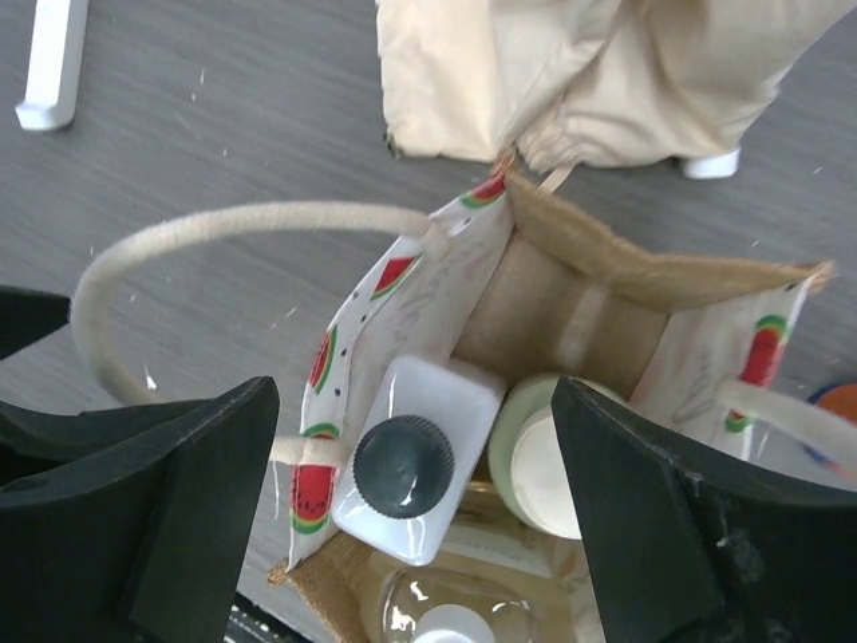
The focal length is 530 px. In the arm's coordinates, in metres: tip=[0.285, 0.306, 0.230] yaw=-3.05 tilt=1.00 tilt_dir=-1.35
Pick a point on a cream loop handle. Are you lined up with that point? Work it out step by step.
Cream loop handle: pixel (801, 421)
Going straight down, the gripper lands at: (442, 390)
Gap right in the picture ≈ 0.116 m
Gap up in the picture ≈ -0.010 m
Picture right, in the arm's axes = (cos(yaw), sin(yaw)) = (cos(-3.05), sin(-3.05)) = (-0.996, -0.091)
Picture up, in the arm's axes = (-sin(yaw), cos(yaw)) = (0.091, -0.996)
Move = gap right · picture right + gap up · picture up = 0.116 · (-0.996, -0.091) + (-0.010) · (0.091, -0.996) = (-0.116, -0.001) m
Goal = tip + move = (0.285, 0.306) + (-0.116, -0.001) = (0.169, 0.305) m
Distance to move = √((-0.116)² + (-0.001)²) = 0.116 m
Lined up (within 0.02 m)? 0.116 ≥ 0.02, so no
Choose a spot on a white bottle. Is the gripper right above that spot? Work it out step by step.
White bottle: pixel (406, 474)
Going straight down, the gripper lands at: (442, 390)
Gap right in the picture ≈ -0.010 m
Gap up in the picture ≈ -0.029 m
Picture right, in the arm's axes = (cos(yaw), sin(yaw)) = (cos(-3.05), sin(-3.05)) = (-0.996, -0.091)
Picture up, in the arm's axes = (-sin(yaw), cos(yaw)) = (0.091, -0.996)
Move = gap right · picture right + gap up · picture up = -0.010 · (-0.996, -0.091) + (-0.029) · (0.091, -0.996) = (0.007, 0.030) m
Goal = tip + move = (0.285, 0.306) + (0.007, 0.030) = (0.292, 0.336) m
Distance to move = √(0.007² + 0.030²) = 0.031 m
Lined up (within 0.02 m)? 0.031 ≥ 0.02, so no
